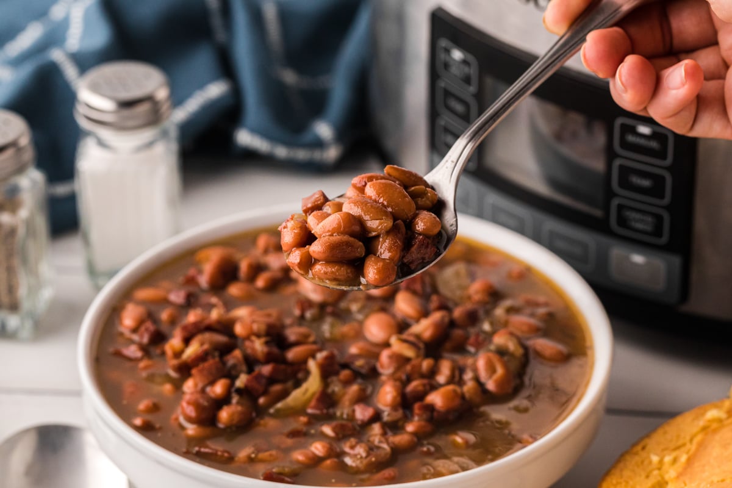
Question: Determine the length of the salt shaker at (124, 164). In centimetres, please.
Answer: 9.4 cm.

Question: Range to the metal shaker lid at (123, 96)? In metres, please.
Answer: 0.628 m.

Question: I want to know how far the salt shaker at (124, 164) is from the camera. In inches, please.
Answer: 25.9 in.

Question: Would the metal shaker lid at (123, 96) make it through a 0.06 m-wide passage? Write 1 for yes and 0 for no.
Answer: 1

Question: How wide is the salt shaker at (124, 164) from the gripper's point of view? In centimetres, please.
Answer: 4.2 cm.

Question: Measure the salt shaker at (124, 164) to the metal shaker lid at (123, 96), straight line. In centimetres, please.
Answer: 4.0 cm.

